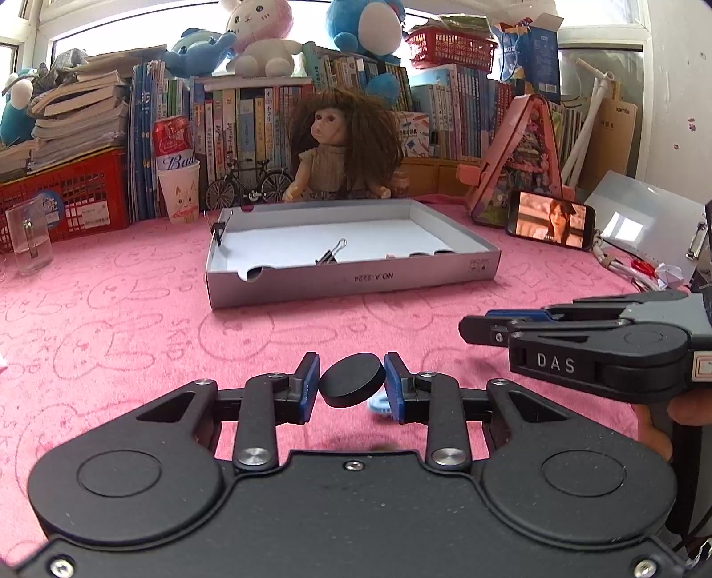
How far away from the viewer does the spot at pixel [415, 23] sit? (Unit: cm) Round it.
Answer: 67
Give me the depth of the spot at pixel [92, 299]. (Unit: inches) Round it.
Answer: 11
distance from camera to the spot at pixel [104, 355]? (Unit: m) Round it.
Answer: 0.20
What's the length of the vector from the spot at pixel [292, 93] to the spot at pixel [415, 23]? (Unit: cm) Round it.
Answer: 44
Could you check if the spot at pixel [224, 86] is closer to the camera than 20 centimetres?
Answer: No
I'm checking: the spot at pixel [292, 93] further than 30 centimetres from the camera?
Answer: Yes
